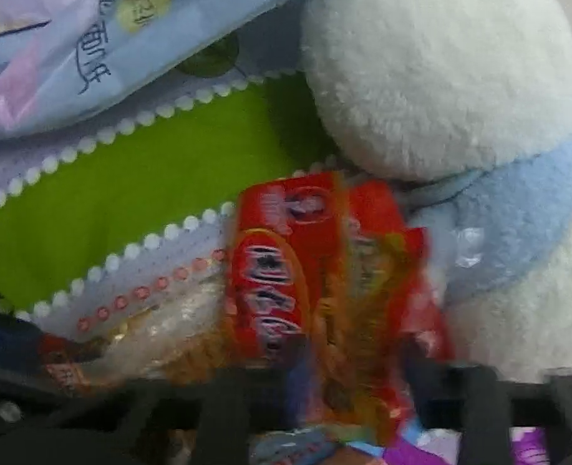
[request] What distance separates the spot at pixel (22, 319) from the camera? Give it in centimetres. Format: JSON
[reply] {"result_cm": 15.3}
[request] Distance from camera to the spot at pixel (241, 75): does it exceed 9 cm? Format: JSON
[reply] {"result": true}
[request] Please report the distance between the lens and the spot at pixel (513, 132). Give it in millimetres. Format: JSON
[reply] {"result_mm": 151}
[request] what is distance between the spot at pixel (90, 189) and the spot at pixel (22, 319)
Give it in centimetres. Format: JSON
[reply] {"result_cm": 5.8}
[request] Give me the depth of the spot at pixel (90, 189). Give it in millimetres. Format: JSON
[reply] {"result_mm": 175}
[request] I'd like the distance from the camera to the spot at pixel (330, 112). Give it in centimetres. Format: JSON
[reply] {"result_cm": 17.5}
